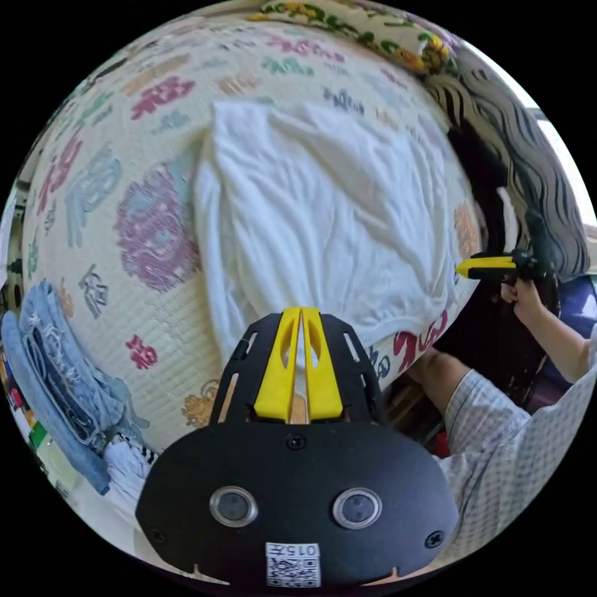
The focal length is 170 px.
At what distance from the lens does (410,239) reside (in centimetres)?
24.6

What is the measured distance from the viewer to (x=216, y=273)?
182mm

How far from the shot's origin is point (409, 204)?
237mm

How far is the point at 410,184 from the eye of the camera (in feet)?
0.762

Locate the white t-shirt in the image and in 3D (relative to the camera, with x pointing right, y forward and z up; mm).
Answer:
(323, 211), at (28, 200, 117)

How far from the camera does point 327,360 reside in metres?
0.080

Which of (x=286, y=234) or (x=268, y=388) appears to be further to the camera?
(x=286, y=234)

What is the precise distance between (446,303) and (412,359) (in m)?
0.163

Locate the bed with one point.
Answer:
(124, 186)

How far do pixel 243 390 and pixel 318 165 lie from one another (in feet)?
0.853

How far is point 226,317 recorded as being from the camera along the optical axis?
196mm

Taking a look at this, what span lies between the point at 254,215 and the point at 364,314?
0.200 metres

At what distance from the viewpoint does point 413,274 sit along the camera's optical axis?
0.259 meters

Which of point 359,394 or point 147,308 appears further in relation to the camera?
point 147,308

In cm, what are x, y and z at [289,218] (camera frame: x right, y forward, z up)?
(-1.4, 19.1, 10.2)

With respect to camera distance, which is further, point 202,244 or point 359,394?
point 202,244

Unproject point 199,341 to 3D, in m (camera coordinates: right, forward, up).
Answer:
(-0.129, 0.195, -0.045)

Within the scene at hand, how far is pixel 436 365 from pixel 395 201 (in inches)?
18.43

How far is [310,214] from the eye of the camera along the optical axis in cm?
19.7
